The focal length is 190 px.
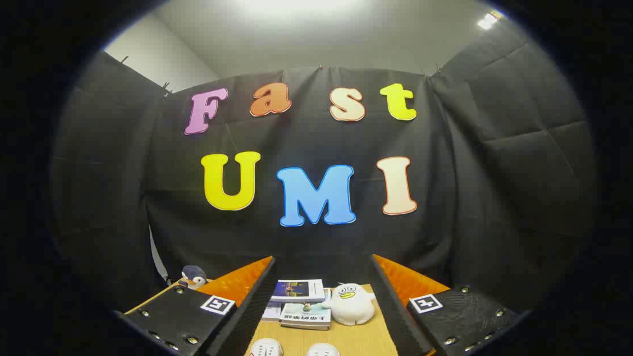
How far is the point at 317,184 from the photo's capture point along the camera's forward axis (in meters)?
0.860

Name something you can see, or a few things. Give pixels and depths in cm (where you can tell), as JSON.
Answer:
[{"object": "wooden table", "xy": [364, 349]}, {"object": "white plush duck", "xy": [351, 303], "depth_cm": 44.6}, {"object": "small penguin plush", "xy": [193, 276], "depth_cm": 48.2}]

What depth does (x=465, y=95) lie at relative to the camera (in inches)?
25.25

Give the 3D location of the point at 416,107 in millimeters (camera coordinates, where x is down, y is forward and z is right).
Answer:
(-463, 882, 558)

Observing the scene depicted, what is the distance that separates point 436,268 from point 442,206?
0.366 metres

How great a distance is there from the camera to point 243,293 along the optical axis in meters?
0.086

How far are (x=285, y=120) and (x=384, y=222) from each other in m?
0.752

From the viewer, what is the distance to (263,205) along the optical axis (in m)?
0.849

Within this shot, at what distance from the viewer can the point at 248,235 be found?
2.718ft

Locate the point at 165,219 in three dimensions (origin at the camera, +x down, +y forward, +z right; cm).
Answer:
(27.5, 84.2, -92.3)

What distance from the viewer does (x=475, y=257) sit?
533 mm

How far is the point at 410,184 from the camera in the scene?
2.696ft

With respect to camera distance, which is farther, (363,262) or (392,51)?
(392,51)

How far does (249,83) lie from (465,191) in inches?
53.65

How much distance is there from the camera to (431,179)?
80.1 centimetres

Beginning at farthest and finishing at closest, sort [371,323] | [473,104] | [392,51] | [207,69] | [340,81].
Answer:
[207,69]
[392,51]
[340,81]
[473,104]
[371,323]

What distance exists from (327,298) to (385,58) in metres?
2.848
